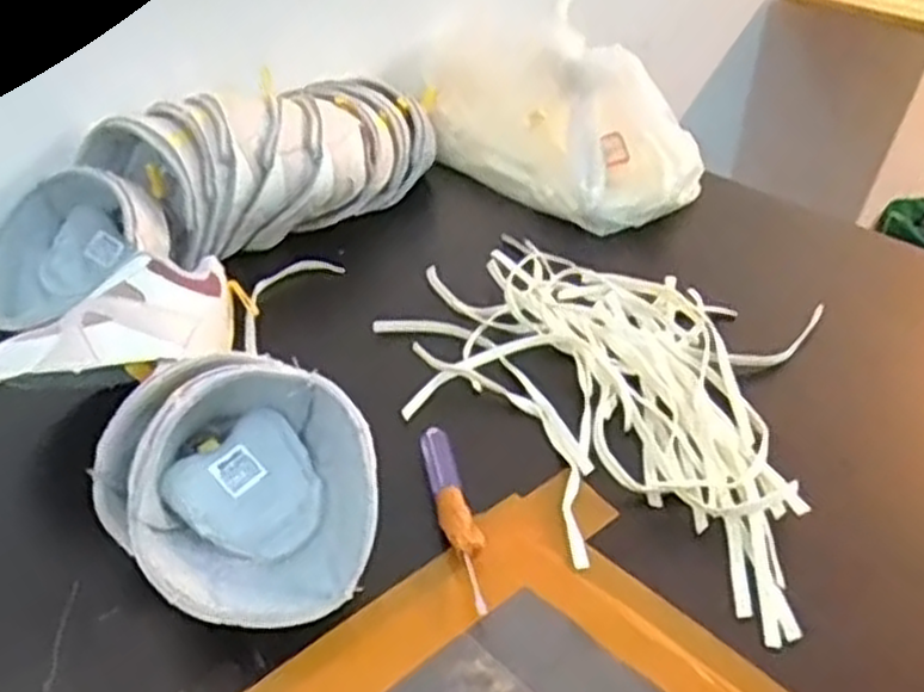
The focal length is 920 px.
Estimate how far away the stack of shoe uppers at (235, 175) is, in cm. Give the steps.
Opposite edges: (78, 165), (393, 87)
Real size parallel to the image plane ≈ 24.4 cm
Apparent size = √((393 − 78)² + (165 − 87)²) = 325 px
Depth = focal length × real size / apparent size = 920 × 24.4 / 325 = 69.1 cm
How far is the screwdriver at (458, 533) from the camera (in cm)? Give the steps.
Opposite edges: (422, 433), (488, 612)
Real size parallel to the image plane ≈ 9.6 cm
Apparent size = √((488 − 422)² + (612 − 433)²) = 191 px
Depth = focal length × real size / apparent size = 920 × 9.6 / 191 = 46.2 cm
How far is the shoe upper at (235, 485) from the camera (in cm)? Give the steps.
Opposite edges: (90, 491), (377, 491)
Real size parallel to the image plane ≈ 13.4 cm
Apparent size = 377 − 90 = 287 px
Depth = focal length × real size / apparent size = 920 × 13.4 / 287 = 43.0 cm
